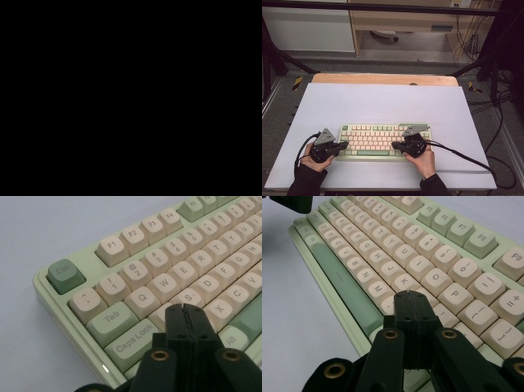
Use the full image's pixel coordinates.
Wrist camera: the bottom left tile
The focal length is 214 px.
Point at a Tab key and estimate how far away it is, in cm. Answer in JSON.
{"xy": [112, 321], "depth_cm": 12.6}
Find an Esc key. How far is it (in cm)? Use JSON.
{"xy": [66, 275], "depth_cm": 13.4}
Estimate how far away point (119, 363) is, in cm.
11.7
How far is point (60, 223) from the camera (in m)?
0.219
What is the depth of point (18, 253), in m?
0.193
